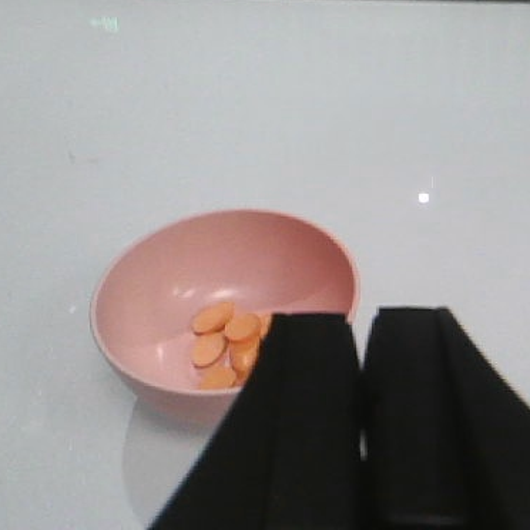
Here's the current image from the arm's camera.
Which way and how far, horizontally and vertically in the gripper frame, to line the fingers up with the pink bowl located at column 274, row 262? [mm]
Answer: left by 48 mm and down by 131 mm
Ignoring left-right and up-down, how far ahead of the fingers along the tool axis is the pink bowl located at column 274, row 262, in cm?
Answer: 28.2 cm
